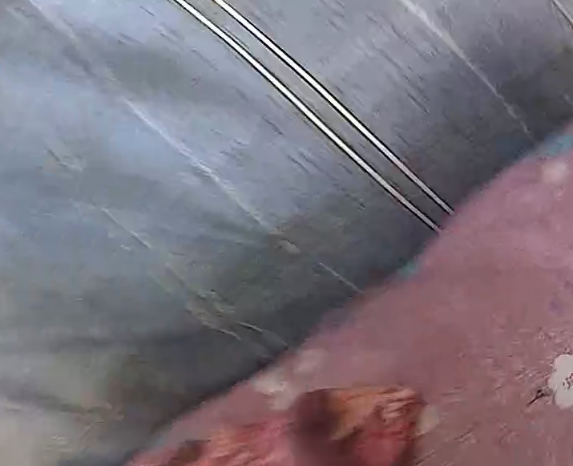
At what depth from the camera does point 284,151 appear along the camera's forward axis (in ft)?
0.976

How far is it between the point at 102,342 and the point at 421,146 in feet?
0.891

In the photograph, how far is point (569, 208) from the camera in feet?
0.692

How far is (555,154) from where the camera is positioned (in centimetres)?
24.9

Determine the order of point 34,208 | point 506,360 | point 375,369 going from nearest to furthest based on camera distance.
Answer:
point 506,360 < point 375,369 < point 34,208

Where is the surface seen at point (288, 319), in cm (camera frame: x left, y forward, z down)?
(-0.1, 33.4, 5.9)

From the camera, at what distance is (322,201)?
30.3 centimetres

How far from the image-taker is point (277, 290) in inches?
12.90

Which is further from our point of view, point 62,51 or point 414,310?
point 62,51

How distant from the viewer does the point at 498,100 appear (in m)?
0.264

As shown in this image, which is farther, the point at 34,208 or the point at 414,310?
the point at 34,208

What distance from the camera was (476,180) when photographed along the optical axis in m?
0.282

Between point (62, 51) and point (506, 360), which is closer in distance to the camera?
point (506, 360)

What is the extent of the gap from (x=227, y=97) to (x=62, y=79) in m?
0.129

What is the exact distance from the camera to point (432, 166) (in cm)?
28.4

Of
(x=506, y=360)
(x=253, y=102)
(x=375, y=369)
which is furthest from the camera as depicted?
(x=253, y=102)

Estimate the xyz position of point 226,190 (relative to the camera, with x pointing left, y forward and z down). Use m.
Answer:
(0.038, 0.312, -0.028)

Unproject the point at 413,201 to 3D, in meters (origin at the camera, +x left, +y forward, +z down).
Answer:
(-0.075, 0.293, -0.020)

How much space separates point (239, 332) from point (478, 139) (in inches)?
7.99

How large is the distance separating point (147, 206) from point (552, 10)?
278 mm

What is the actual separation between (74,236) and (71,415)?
16.7 cm

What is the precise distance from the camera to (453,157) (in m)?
0.280

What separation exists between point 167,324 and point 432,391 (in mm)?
211
